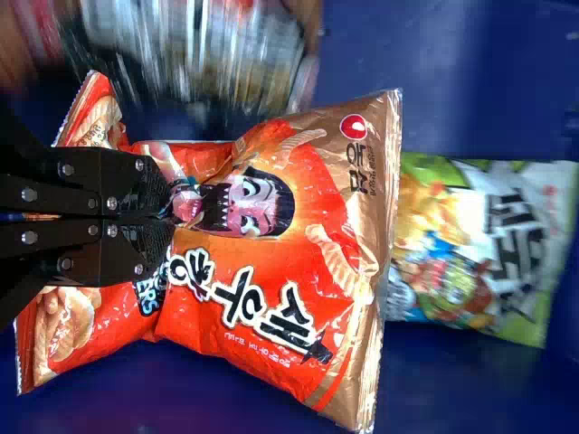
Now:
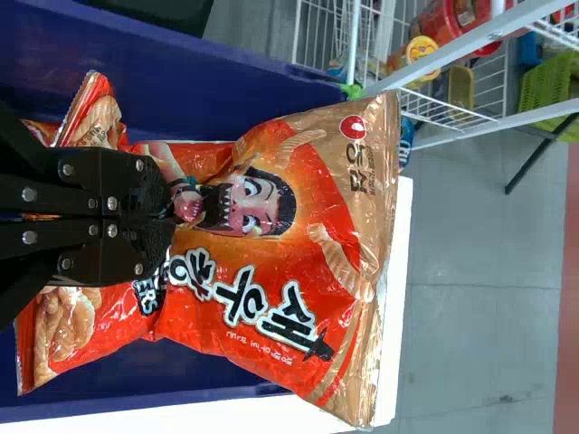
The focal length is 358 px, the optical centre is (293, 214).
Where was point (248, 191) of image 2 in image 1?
moved
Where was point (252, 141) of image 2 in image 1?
moved
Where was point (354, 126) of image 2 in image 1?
moved
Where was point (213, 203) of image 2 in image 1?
moved
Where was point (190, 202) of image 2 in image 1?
moved
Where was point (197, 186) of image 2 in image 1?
moved
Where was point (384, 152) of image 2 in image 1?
moved
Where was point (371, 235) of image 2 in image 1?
moved
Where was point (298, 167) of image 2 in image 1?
moved
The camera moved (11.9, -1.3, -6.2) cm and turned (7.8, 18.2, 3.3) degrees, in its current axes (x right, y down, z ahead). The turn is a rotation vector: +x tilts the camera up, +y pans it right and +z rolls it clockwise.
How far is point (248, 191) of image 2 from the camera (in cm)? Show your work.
Match in image 1: it moved, so can't triangulate
Estimated depth ≈ 16.1 cm
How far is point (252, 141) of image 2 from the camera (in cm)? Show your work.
Match in image 1: it moved, so can't triangulate
Estimated depth ≈ 17.6 cm
